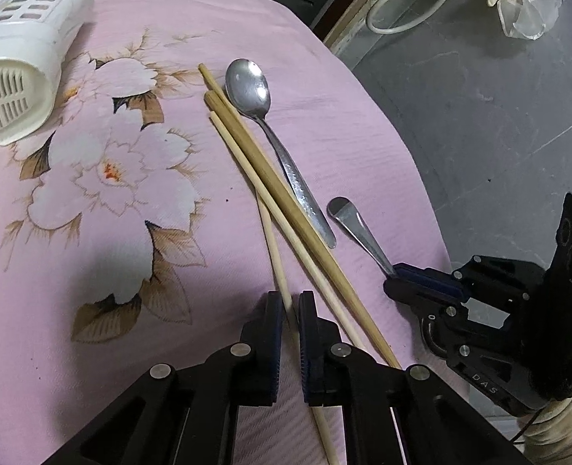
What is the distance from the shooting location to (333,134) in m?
0.185

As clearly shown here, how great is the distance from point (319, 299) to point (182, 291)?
7.0 centimetres

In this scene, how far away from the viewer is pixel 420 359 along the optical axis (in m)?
0.148

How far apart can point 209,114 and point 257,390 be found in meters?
0.149

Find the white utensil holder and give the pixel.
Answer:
(12, 67)

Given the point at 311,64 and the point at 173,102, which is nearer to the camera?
the point at 173,102

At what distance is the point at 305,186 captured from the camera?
0.500ft

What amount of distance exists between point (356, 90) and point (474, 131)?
53.1cm

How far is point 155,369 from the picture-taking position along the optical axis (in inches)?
2.61

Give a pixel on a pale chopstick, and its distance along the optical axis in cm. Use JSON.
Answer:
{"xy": [272, 243], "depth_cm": 13.1}

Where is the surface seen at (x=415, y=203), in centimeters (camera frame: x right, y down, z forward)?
(11.3, -2.6, 20.6)

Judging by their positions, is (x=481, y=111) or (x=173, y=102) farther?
(x=481, y=111)

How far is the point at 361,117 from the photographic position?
0.214m

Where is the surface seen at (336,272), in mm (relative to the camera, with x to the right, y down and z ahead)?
(27, 22, 137)

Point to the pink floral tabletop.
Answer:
[74,370]

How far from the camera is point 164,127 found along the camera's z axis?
12.6 centimetres

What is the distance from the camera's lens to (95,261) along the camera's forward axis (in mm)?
85

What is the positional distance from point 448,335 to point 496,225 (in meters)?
0.611

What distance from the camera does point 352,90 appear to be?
9.07 inches
